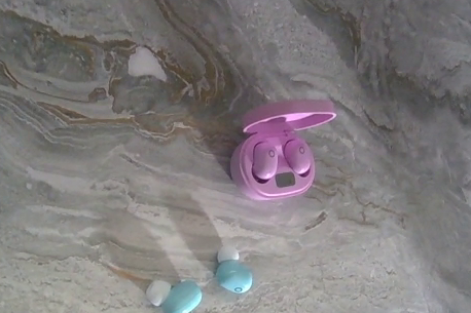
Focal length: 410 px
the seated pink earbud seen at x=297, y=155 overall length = 22 millimeters.
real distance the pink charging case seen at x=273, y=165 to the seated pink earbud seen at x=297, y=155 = 20 millimeters.
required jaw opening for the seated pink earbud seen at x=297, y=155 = 16 millimeters.
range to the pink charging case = 239 millimeters.
